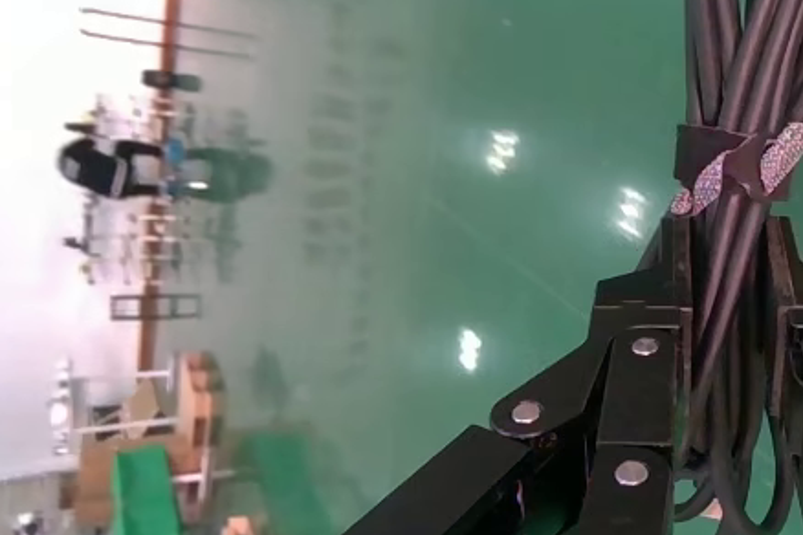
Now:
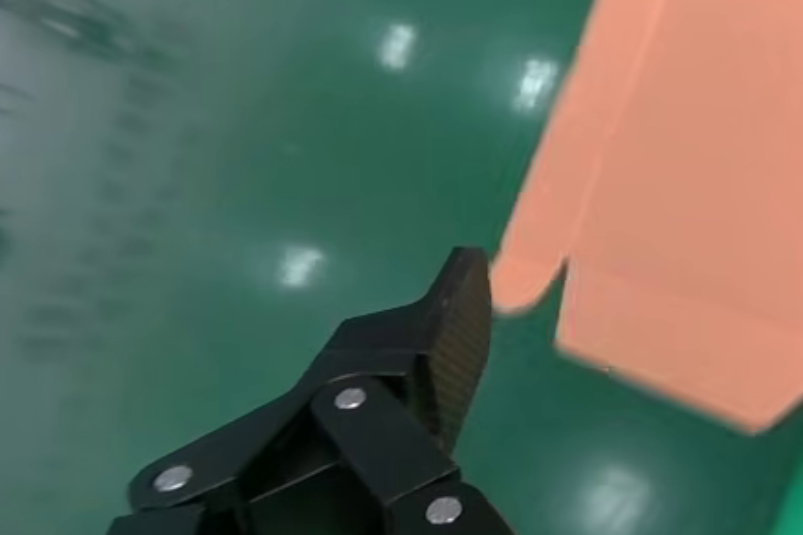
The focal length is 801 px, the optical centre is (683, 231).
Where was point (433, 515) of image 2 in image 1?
on the gripper
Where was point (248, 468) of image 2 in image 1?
on the gripper
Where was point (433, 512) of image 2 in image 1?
on the gripper
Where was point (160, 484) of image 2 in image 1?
on the gripper
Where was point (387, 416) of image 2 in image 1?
on the gripper
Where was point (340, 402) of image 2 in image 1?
on the gripper
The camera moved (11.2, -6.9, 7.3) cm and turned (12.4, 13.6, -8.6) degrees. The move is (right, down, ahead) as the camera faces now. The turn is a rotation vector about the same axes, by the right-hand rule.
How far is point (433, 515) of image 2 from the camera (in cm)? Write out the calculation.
Match in image 1: it moves with the camera, so can't triangulate
Depth ≈ 8.7 cm
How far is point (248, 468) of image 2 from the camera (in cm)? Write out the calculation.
Match in image 1: it moves with the camera, so can't triangulate
Depth ≈ 9.8 cm
